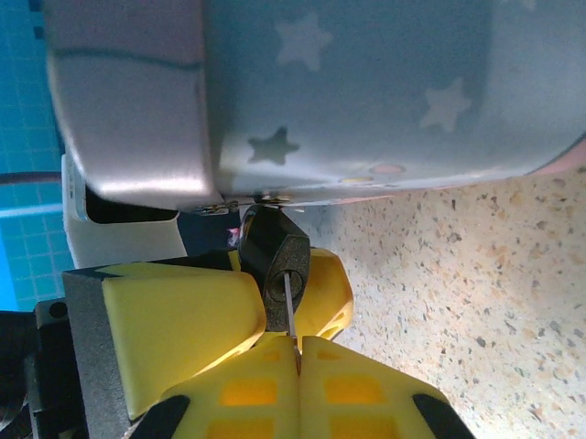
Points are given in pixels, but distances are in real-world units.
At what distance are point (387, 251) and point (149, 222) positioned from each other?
113 millimetres

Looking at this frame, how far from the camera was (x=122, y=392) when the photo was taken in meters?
0.084

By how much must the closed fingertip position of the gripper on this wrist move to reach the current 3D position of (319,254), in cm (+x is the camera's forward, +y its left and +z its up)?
(3.3, -0.7, 2.4)

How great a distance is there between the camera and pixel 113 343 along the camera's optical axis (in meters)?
0.086

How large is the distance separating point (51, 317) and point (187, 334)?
83 mm

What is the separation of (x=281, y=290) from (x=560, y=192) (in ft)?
0.265

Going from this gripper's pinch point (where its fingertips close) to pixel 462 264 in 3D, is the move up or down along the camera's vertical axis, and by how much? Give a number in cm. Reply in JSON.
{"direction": "up", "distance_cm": 2.0}

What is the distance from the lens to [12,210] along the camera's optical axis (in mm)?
613

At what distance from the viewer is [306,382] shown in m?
0.067

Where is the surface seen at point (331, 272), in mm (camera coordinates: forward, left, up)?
(119, -12, -16)

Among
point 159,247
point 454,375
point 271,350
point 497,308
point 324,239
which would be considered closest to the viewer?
point 271,350

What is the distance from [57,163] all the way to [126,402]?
0.677 meters

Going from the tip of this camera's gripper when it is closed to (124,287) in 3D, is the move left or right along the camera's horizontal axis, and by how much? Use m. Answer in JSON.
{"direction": "left", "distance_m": 0.043}

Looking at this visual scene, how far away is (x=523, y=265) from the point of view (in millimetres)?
102

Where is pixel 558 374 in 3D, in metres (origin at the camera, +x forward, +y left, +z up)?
(0.096, -0.071, -0.041)

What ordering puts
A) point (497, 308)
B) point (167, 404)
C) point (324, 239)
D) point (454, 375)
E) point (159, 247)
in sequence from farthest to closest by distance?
point (324, 239)
point (159, 247)
point (454, 375)
point (497, 308)
point (167, 404)

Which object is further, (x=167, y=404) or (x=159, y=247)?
(x=159, y=247)

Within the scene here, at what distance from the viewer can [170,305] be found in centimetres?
8.8

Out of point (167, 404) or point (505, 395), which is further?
point (505, 395)

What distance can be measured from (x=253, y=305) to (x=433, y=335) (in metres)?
0.092

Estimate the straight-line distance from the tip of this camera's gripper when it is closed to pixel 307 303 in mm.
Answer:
28

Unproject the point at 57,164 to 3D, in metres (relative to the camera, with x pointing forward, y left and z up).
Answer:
(0.625, 0.417, 0.104)

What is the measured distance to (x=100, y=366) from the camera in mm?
94

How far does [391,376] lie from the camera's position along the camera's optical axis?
0.069 metres

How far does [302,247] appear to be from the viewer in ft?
0.369

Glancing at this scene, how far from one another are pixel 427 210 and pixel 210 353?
98 mm

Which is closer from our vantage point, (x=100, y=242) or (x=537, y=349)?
(x=537, y=349)
